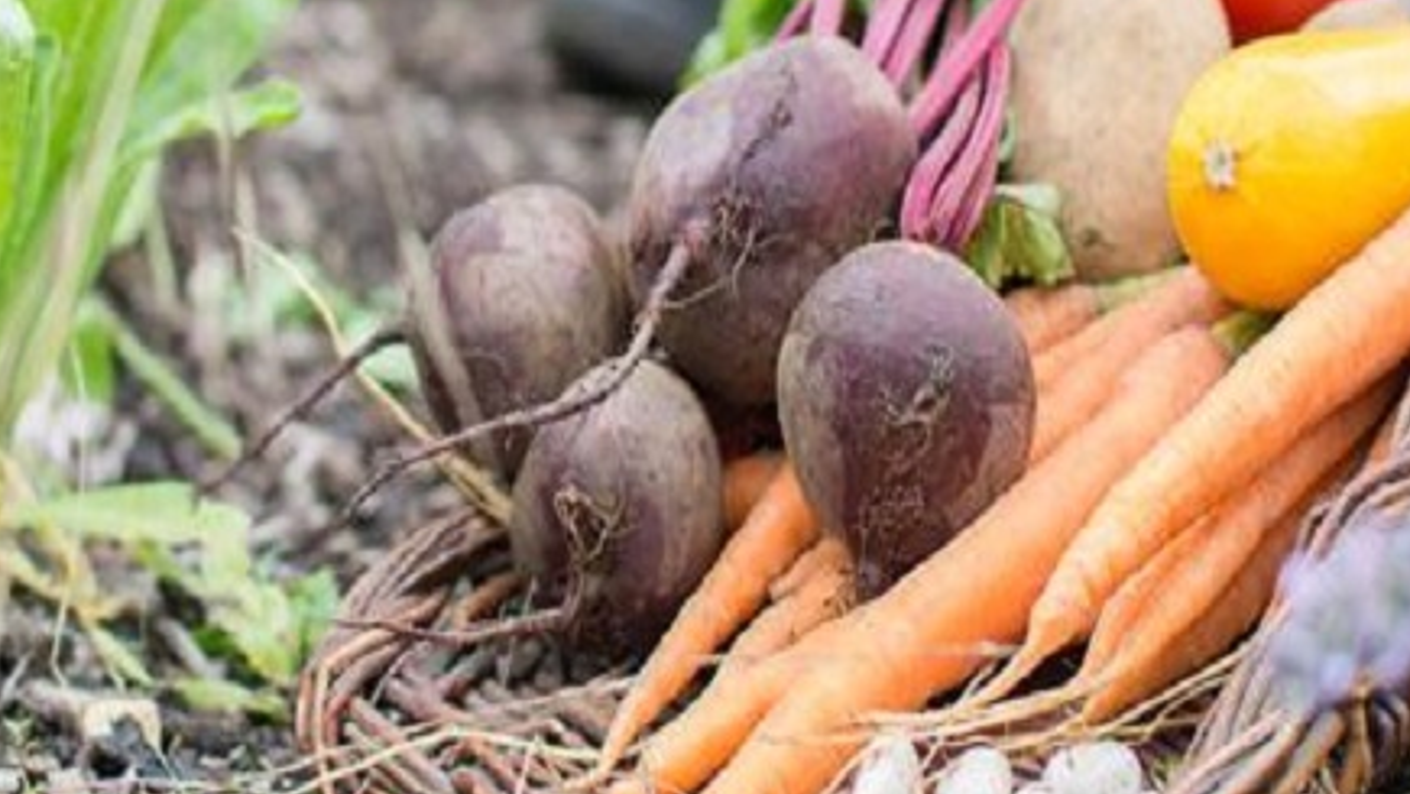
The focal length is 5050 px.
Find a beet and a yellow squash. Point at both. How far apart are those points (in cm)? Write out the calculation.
Beet: at (760, 205), depth ≈ 118.9 cm
Yellow squash: at (1392, 98), depth ≈ 118.7 cm
Gap across the image ≈ 15.1 cm
Depth gap = 118.9 - 118.7 = 0.2 cm
Distance = sqrt(gap across the image^2 + depth gap^2) = sqrt(15.1^2 + 0.2^2) = 15.1 cm
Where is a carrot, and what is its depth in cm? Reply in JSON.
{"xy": [905, 643], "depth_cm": 116.0}
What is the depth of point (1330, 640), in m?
1.048
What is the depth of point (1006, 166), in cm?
128.1
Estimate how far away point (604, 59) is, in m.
1.723
